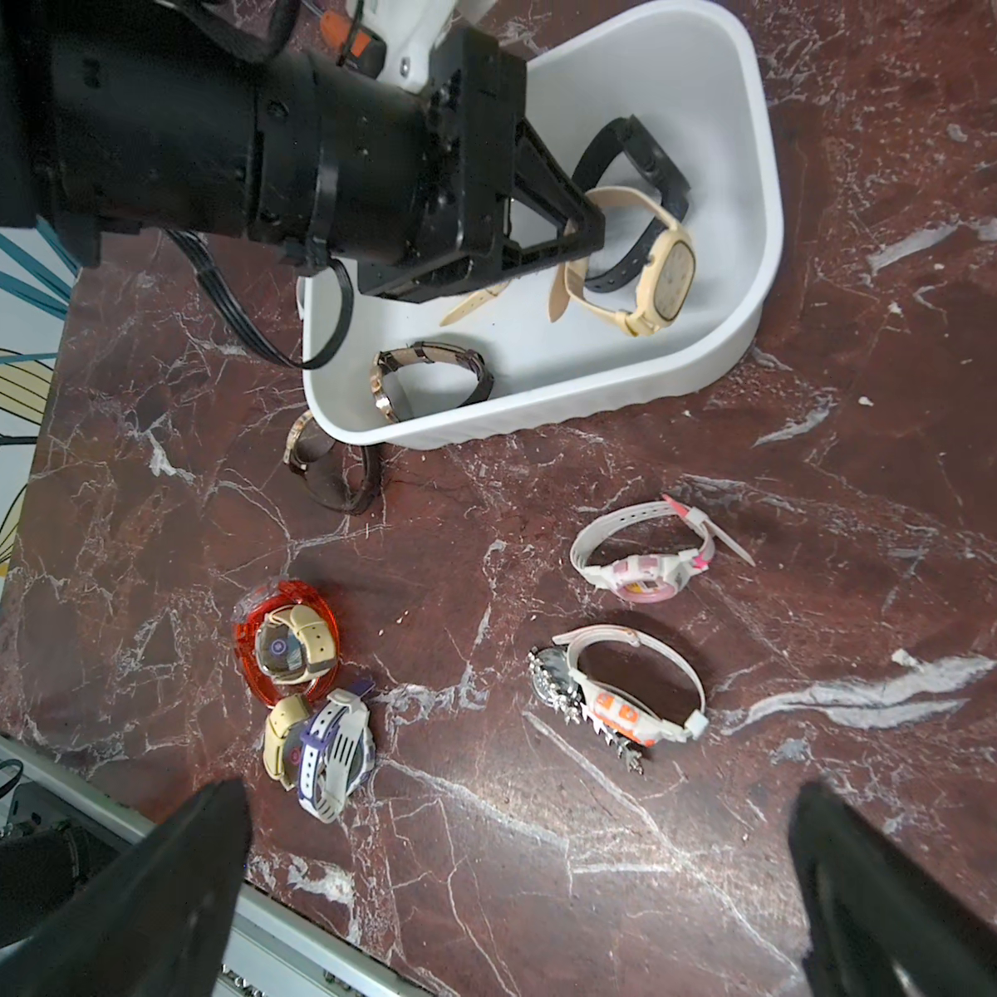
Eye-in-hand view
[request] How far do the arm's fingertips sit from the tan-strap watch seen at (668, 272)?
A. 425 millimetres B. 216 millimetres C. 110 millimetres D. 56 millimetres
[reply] B
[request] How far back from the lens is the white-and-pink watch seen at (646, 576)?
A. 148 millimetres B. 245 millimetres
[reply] B
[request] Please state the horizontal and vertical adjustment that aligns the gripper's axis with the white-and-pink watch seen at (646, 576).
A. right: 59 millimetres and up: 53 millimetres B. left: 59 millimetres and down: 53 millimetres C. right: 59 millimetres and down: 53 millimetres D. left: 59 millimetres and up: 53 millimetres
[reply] C
